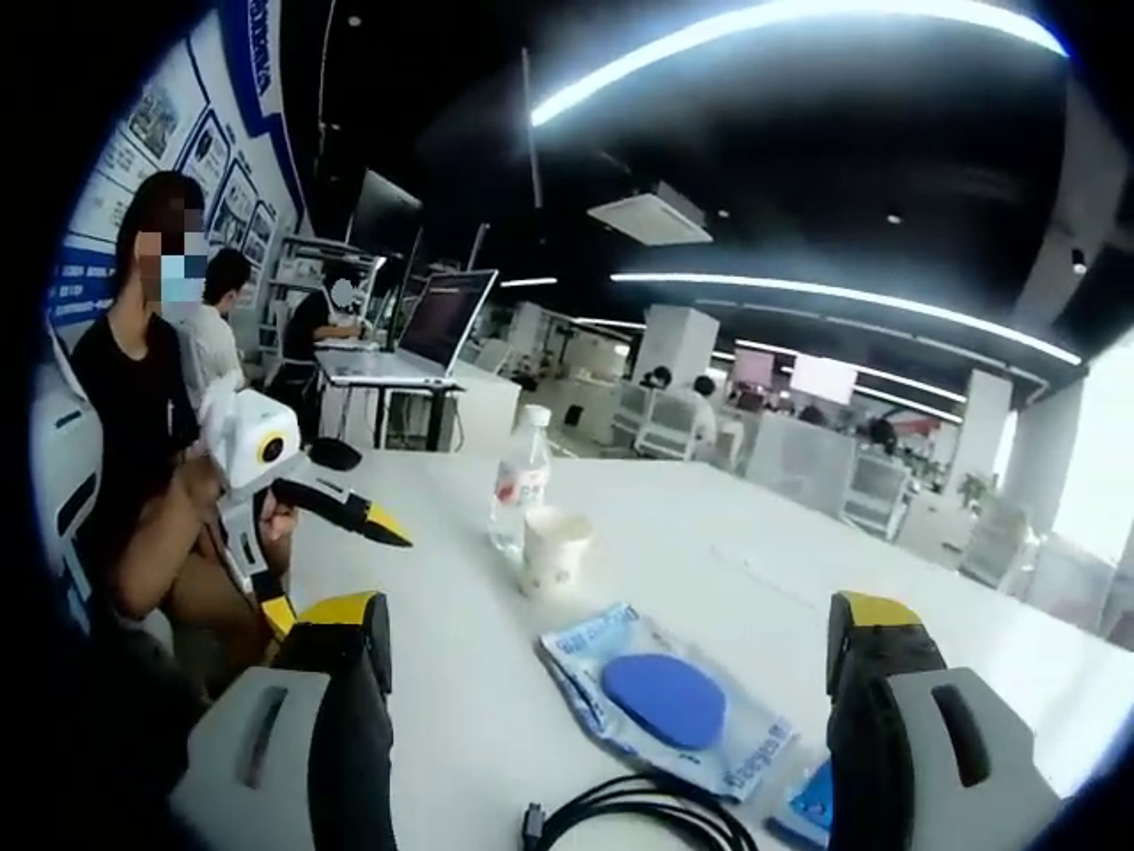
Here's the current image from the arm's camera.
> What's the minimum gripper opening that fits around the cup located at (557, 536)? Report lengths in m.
0.057 m
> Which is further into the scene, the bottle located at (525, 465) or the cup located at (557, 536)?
the bottle
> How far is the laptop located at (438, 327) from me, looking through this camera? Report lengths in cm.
76.6 cm
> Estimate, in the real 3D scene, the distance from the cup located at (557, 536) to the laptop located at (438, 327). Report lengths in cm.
64.0 cm
